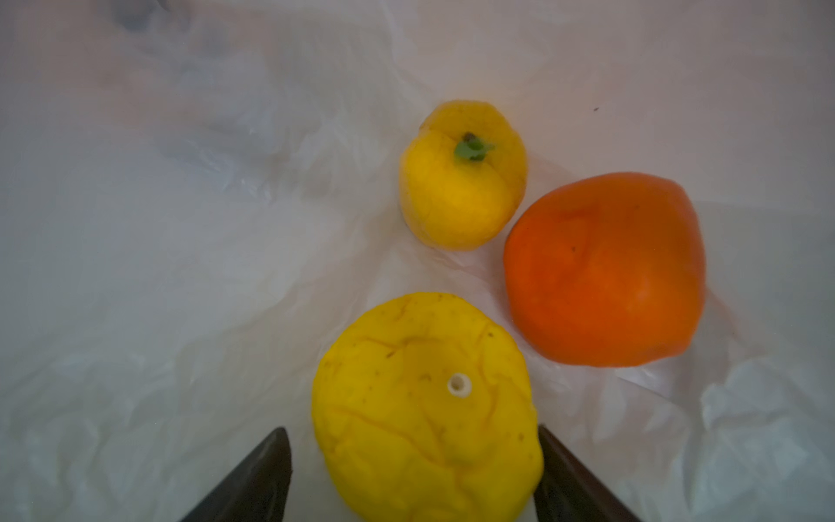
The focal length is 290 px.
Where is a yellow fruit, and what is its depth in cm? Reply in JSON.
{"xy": [424, 407], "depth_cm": 7.1}
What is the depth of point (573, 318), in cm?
10.3
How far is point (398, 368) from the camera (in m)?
0.077
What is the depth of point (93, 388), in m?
0.119
